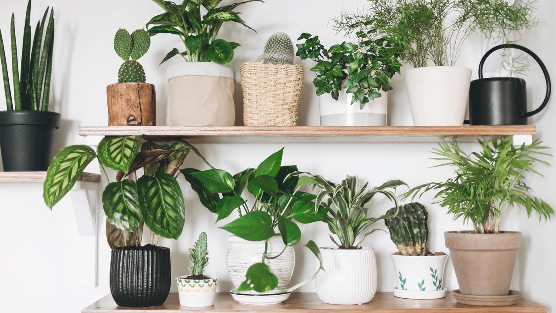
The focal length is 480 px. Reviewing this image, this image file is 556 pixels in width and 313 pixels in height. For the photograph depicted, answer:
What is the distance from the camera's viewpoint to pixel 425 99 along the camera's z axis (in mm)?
1194

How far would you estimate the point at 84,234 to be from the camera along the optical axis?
1302 millimetres

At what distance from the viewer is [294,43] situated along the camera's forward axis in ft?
4.58

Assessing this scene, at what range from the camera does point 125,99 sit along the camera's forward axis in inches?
46.0

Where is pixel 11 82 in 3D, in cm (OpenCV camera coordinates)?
(-76, -21, 137)

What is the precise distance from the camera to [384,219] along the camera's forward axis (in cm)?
131

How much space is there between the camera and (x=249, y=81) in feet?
3.93

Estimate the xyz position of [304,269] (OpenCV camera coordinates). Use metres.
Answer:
(0.07, 0.32, 1.35)

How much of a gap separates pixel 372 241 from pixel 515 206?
41cm

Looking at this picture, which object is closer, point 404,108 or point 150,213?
point 150,213

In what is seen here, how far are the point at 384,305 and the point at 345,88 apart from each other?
0.53 m

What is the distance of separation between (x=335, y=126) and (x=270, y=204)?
0.83ft

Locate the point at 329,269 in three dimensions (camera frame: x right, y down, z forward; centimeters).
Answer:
(12, 27, 116)

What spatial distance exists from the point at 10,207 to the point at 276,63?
0.85 meters

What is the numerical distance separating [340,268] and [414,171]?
40 cm

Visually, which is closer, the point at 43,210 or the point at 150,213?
the point at 150,213

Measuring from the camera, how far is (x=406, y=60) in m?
1.35

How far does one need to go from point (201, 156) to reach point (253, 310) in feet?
1.31

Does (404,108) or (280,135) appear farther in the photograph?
(404,108)

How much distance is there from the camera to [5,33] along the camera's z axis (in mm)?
1384

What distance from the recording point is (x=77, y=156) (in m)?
1.06
